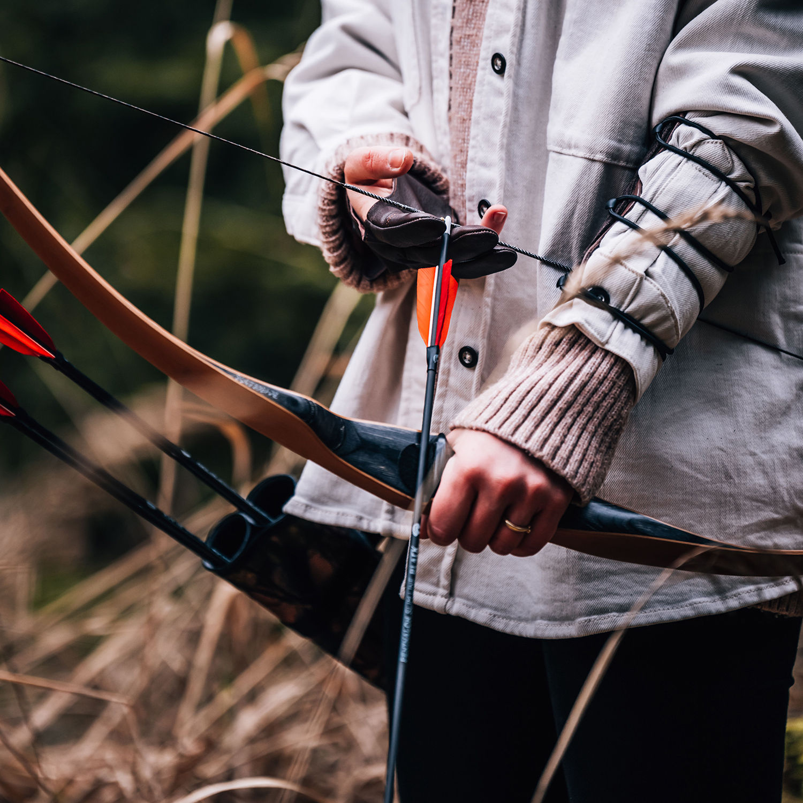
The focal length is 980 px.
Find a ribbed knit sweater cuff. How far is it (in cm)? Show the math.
Pixel: (560, 404)
Edges: (502, 377), (619, 435)
Apparent size = √((619 − 502)² + (435 − 377)²) = 131 px
Actual size ≈ 8.6 cm
Distance from the camera = focal length × actual size / apparent size = 980 × 8.6 / 131 = 64.3 cm
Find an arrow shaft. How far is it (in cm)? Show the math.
Pixel: (156, 438)
Edges: (53, 357), (265, 520)
Apparent size = √((265 − 53)² + (520 − 357)²) = 267 px
Actual size ≈ 19.4 cm
Distance from the camera = focal length × actual size / apparent size = 980 × 19.4 / 267 = 71.2 cm
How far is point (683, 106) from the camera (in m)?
0.659
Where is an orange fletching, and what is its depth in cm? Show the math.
Pixel: (427, 301)
Edges: (437, 268), (438, 345)
Apparent size = √((438 − 437)² + (345 − 268)²) = 77 px
Actual size ≈ 5.4 cm
Distance from the camera = focal length × actual size / apparent size = 980 × 5.4 / 77 = 68.7 cm
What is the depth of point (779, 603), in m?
0.709
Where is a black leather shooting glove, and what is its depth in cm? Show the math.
Pixel: (425, 236)
Edges: (364, 220), (514, 260)
Apparent size = √((514 − 364)² + (260 − 220)²) = 155 px
Actual size ≈ 10.9 cm
Distance from the camera = focal length × actual size / apparent size = 980 × 10.9 / 155 = 68.9 cm
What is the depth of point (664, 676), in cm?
71.9
